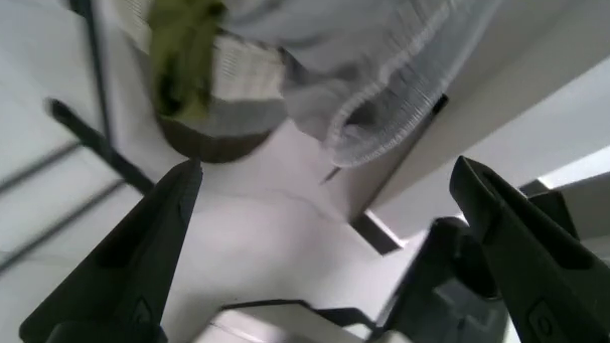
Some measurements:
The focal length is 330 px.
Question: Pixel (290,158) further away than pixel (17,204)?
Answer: yes

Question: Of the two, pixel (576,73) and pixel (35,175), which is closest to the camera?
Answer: pixel (576,73)

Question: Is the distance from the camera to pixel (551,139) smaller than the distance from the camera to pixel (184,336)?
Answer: yes

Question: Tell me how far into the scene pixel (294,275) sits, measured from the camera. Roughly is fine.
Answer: about 87 cm

